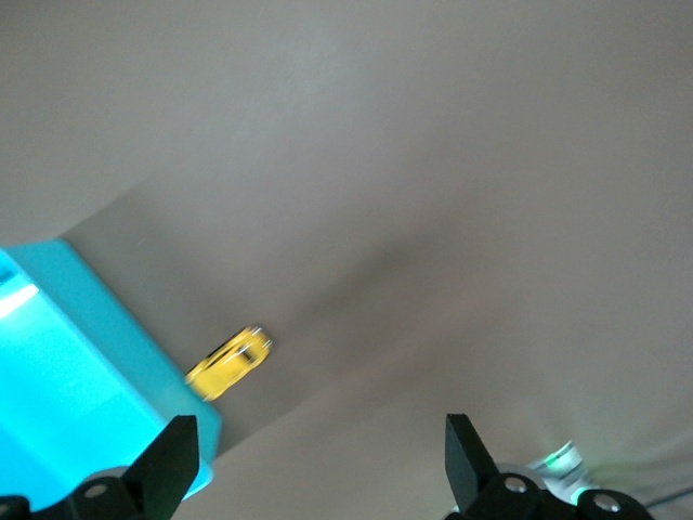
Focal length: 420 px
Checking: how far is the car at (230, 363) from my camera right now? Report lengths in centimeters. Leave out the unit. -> 51.2
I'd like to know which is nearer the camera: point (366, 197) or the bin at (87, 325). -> bin at (87, 325)
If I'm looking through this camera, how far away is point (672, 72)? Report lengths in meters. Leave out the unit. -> 0.482
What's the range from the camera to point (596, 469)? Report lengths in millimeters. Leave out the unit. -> 626
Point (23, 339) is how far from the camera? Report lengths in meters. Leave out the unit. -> 0.500
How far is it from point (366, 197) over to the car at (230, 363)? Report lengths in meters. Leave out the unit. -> 0.260
